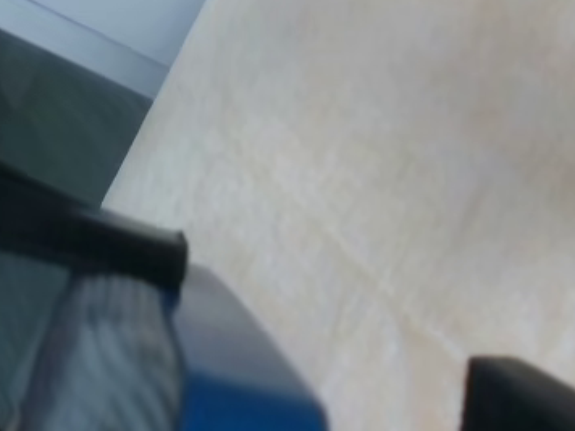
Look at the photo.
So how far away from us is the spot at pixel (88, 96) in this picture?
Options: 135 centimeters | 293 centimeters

293 centimeters

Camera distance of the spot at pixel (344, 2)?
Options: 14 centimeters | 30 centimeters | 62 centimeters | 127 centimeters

62 centimeters

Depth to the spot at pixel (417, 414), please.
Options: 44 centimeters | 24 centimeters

44 centimeters

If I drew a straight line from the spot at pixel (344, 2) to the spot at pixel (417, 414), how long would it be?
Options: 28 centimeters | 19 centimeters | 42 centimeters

28 centimeters

